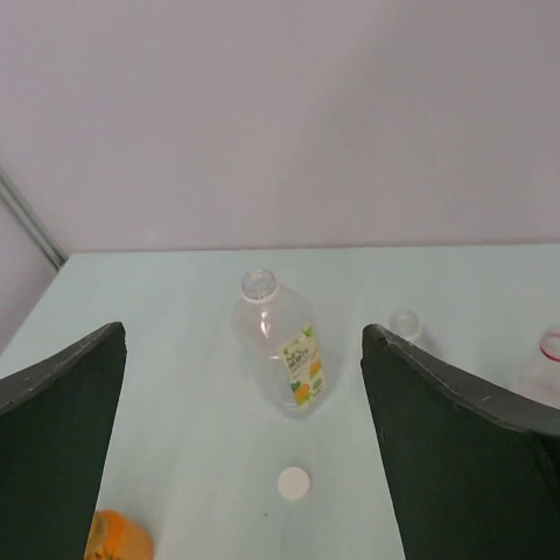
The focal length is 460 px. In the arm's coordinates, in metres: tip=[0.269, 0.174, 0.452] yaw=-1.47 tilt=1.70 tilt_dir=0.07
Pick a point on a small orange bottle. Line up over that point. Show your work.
Small orange bottle: pixel (117, 537)
Where the gripper would land: below the image
Gap right in the image ~ -0.244 m
Gap up in the image ~ 0.065 m
Image right, in the arm's axes = (cos(yaw), sin(yaw)) = (cos(-1.47), sin(-1.47)) = (0.101, -0.995)
Image up, in the arm's axes = (-sin(yaw), cos(yaw)) = (0.995, 0.101)
Move = gap right * image right + gap up * image up = -0.244 * (0.101, -0.995) + 0.065 * (0.995, 0.101) = (0.040, 0.249) m
New position = tip + move = (0.269, 0.174) + (0.040, 0.249) = (0.309, 0.423) m
Distance to move = sqrt(0.040**2 + 0.249**2) = 0.252 m
Already lined up (within 0.02 m)? 0.252 >= 0.02, so no
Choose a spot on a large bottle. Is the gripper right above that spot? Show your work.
Large bottle: pixel (272, 320)
Where the gripper would land: below the image
Gap right in the image ~ -0.042 m
Gap up in the image ~ 0.229 m
Image right, in the arm's axes = (cos(yaw), sin(yaw)) = (cos(-1.47), sin(-1.47)) = (0.101, -0.995)
Image up, in the arm's axes = (-sin(yaw), cos(yaw)) = (0.995, 0.101)
Move = gap right * image right + gap up * image up = -0.042 * (0.101, -0.995) + 0.229 * (0.995, 0.101) = (0.224, 0.065) m
New position = tip + move = (0.269, 0.174) + (0.224, 0.065) = (0.493, 0.239) m
Distance to move = sqrt(0.224**2 + 0.065**2) = 0.233 m
Lined up (within 0.02 m)? 0.233 >= 0.02, so no
